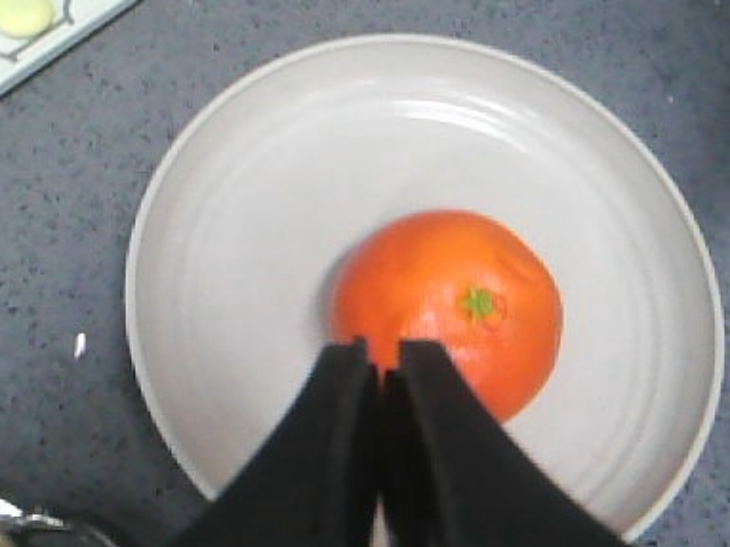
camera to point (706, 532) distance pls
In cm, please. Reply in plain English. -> The distance between the lens and point (706, 532) is 32.1 cm.
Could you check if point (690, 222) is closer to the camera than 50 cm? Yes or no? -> yes
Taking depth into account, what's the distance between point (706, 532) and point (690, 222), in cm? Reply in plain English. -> Going straight from point (706, 532) to point (690, 222) covers 10.5 cm.
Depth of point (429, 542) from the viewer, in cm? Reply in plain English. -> Seen from the camera, point (429, 542) lies at a depth of 9.0 cm.
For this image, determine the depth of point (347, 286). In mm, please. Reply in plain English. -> Point (347, 286) has a depth from the camera of 289 mm.
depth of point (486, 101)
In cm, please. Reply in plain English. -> The distance between the lens and point (486, 101) is 35.7 cm.
